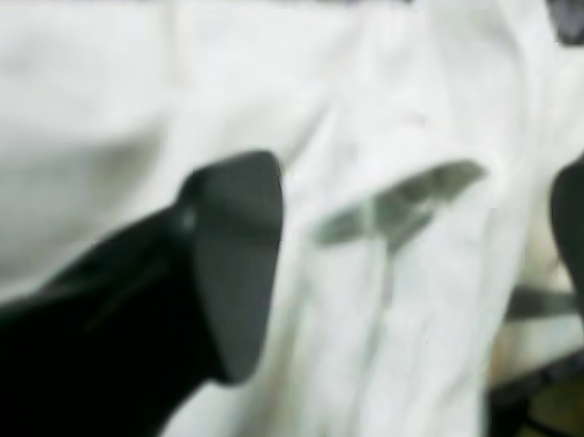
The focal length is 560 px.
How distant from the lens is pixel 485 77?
0.210 meters

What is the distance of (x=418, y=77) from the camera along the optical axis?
20.7 centimetres

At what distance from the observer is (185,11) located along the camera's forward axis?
19.0 centimetres

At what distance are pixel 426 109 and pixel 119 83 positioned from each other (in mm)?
101

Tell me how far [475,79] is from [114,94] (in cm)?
12.5

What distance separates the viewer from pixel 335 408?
0.193 m

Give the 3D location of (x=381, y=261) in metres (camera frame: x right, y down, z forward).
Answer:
(0.032, 0.015, 0.202)

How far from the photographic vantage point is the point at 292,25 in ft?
0.653

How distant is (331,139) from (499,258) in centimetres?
8.1

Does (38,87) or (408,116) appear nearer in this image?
(38,87)

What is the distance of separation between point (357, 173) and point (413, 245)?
35mm

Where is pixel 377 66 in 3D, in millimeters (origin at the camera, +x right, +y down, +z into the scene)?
(31, -55, 204)

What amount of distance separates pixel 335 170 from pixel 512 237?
0.077m

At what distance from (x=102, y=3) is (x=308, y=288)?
10.7cm

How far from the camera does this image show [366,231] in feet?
0.659

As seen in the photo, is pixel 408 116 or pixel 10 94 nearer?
pixel 10 94

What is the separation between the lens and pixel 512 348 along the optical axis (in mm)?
228

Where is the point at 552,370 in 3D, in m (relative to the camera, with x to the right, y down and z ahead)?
(0.117, 0.070, 0.236)

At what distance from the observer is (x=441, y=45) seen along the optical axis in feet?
0.692

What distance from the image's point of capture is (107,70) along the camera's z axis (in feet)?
0.602
